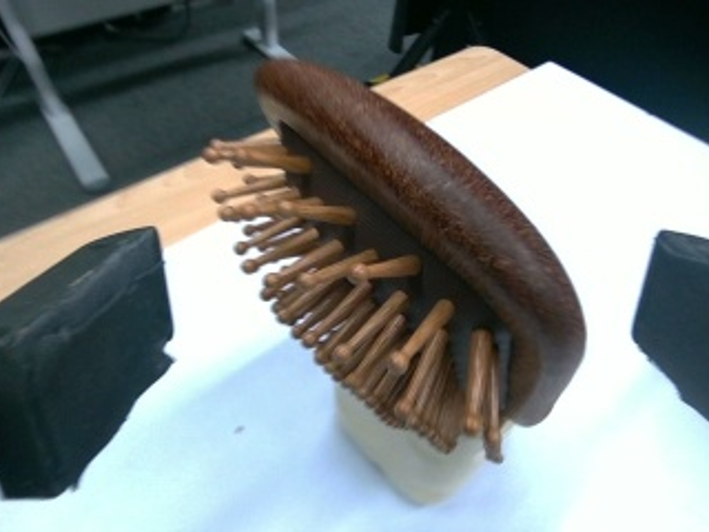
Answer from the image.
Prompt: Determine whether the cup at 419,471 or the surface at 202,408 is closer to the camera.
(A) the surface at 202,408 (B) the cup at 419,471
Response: B

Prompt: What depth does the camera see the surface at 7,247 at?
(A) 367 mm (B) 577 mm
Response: A

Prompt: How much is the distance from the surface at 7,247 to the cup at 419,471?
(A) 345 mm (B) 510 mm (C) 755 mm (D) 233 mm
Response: A

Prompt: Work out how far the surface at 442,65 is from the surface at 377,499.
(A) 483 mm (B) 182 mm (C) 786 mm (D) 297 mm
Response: A

